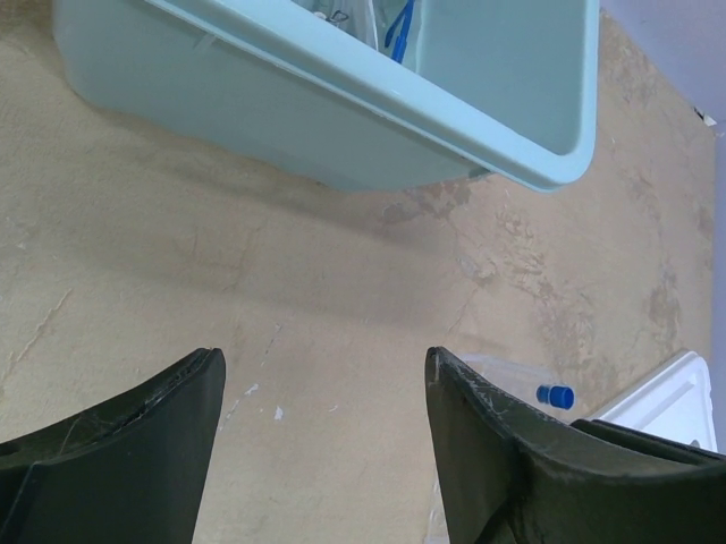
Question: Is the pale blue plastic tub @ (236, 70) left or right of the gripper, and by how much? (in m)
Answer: left 0.029m

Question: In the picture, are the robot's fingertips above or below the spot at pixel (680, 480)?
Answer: above

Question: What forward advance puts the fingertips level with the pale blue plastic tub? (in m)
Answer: 0.076m

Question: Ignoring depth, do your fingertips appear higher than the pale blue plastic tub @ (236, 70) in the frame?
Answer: no

